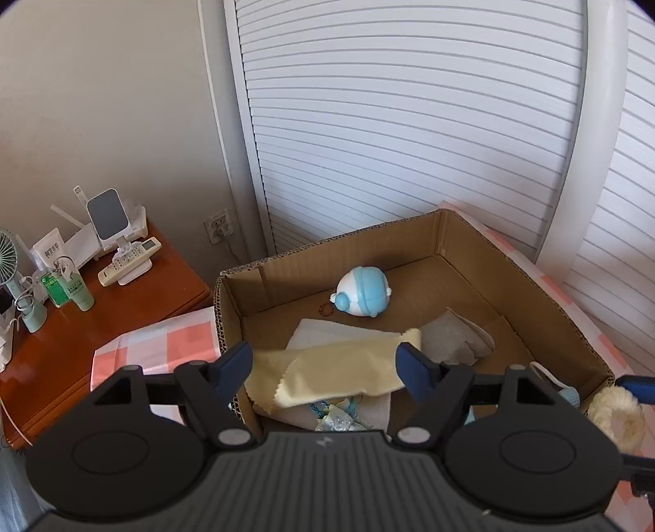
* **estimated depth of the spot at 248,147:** 0.76 metres
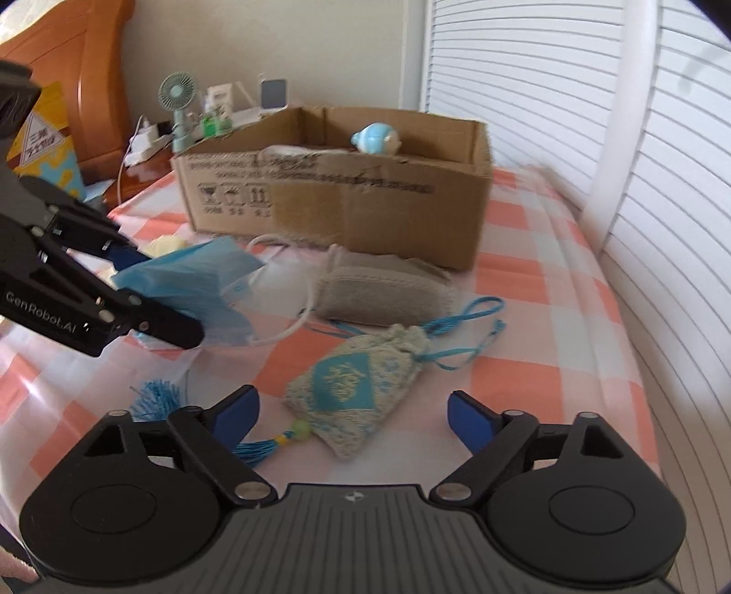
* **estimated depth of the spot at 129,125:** 0.66 metres
